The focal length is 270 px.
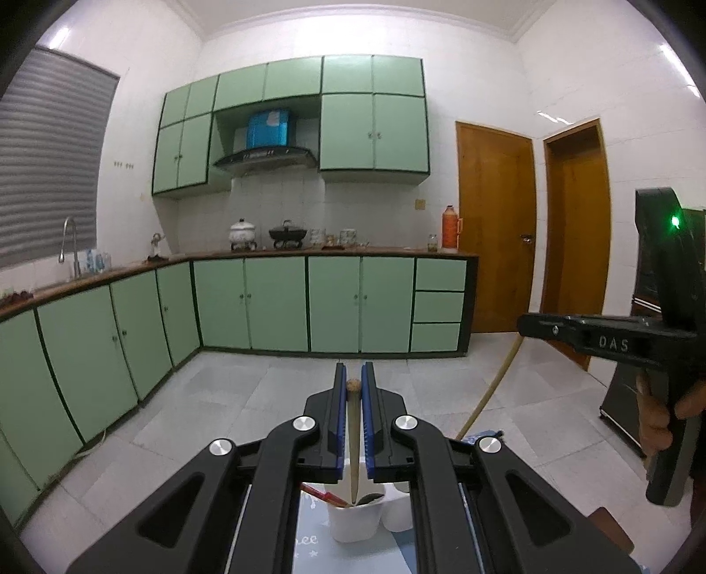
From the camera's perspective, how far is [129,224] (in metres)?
1.587

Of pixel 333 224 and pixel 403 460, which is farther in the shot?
pixel 333 224

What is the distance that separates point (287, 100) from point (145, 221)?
5.181ft

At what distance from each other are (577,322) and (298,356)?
2.016 meters

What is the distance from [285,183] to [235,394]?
1774 millimetres

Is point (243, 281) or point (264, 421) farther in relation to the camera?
point (243, 281)

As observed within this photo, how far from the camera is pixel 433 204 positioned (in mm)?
2214

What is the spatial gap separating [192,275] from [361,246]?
135.5cm

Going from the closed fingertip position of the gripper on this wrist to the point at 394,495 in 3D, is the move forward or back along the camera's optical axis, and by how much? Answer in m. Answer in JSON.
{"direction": "forward", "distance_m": 0.122}

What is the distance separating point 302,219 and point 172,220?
53.54 inches

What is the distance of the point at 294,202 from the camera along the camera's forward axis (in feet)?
7.338

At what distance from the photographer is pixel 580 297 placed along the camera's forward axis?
1.802 metres

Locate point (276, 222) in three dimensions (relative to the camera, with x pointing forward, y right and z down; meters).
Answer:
(2.277, -0.679, -0.695)

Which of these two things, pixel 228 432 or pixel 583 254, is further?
pixel 583 254

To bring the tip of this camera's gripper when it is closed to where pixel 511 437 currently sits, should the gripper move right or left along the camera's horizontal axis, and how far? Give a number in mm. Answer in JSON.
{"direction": "right", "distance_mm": 792}

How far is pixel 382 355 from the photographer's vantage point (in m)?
1.976

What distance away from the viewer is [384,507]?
0.259 m

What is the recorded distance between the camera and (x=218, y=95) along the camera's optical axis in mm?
1573

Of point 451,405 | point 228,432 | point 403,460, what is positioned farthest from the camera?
point 451,405

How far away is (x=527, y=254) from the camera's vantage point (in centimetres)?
229.3

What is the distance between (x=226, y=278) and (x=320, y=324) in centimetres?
78.8

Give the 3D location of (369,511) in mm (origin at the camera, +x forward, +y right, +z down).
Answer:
(245, 19, 247)

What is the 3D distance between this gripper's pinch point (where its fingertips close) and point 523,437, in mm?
1412

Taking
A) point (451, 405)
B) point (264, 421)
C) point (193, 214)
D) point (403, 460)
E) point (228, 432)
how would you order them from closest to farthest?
point (403, 460) → point (228, 432) → point (264, 421) → point (451, 405) → point (193, 214)

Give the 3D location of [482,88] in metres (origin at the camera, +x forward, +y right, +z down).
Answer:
(1.876, 1.307, -2.148)

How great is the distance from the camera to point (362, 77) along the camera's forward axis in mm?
1548

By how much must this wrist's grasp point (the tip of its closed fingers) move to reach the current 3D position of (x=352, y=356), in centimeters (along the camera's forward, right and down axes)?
(185.4, -0.6, 38.5)
